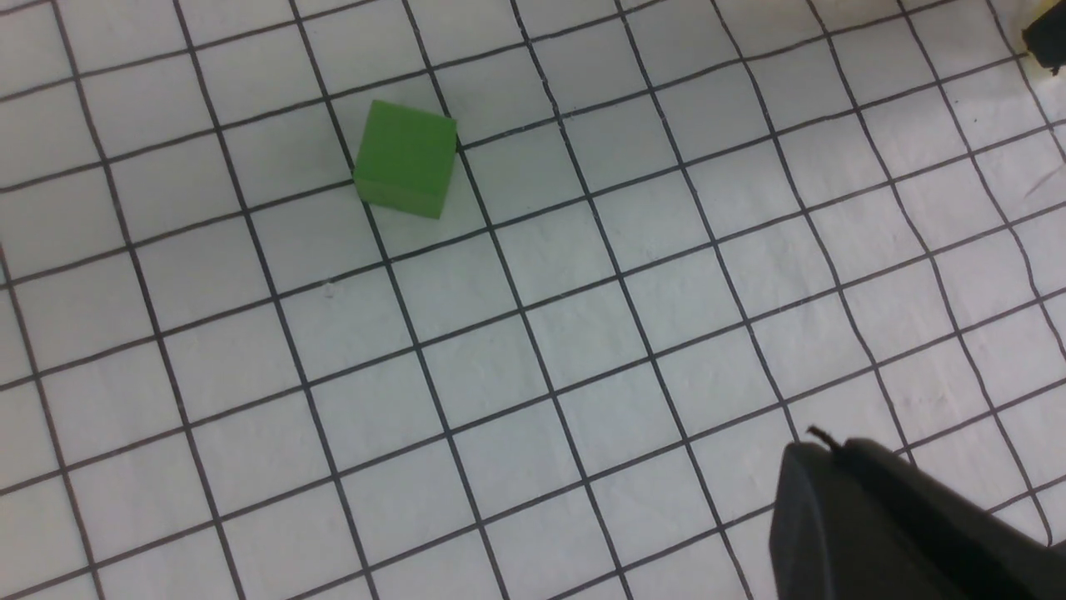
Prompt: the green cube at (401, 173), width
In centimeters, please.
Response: To fit around the green cube at (401, 173), the fingers should spread 3.8 centimeters.

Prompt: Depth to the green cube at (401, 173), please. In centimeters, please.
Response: The camera is separated from the green cube at (401, 173) by 30.5 centimeters.

